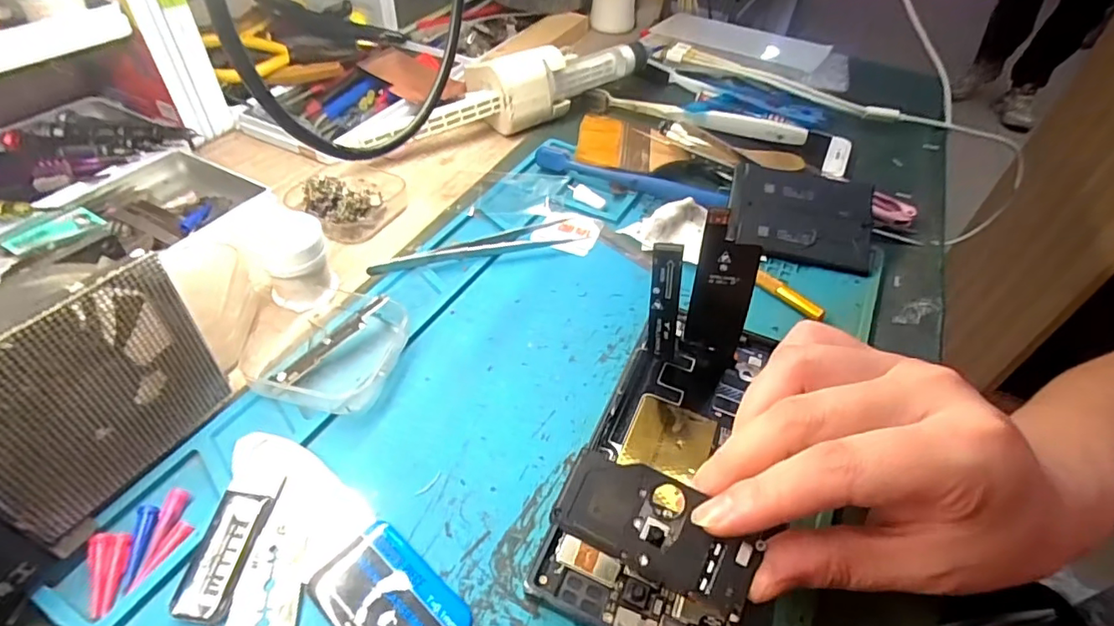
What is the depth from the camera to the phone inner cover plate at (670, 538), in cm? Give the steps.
Edge pixels: (567, 482), (753, 575)
Actual size across the line of sight ≈ 7.2 cm
Size in pixels = √((753 − 567)² + (575 − 482)²) = 208 px
Focal length ≈ 560 px
Distance from the camera = focal length × actual size / size in pixels = 560 × 7.2 / 208 = 19.4 cm
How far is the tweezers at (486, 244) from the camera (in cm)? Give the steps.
Edge pixels: (370, 276), (567, 237)
Actual size across the line of sight ≈ 11.9 cm
Size in pixels = √((567 − 370)² + (276 − 237)²) = 201 px
Distance from the camera = focal length × actual size / size in pixels = 560 × 11.9 / 201 = 33.2 cm
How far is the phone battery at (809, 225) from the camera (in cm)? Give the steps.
Edge pixels: (728, 203), (872, 229)
Actual size across the line of sight ≈ 9.2 cm
Size in pixels = √((872 − 728)² + (229 − 203)²) = 146 px
Distance from the camera = focal length × actual size / size in pixels = 560 × 9.2 / 146 = 35.3 cm
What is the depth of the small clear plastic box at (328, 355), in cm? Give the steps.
Edge pixels: (290, 405), (401, 305)
Actual size across the line of sight ≈ 7.2 cm
Size in pixels = √((401 − 290)² + (405 − 305)²) = 149 px
Distance from the camera = focal length × actual size / size in pixels = 560 × 7.2 / 149 = 27.1 cm
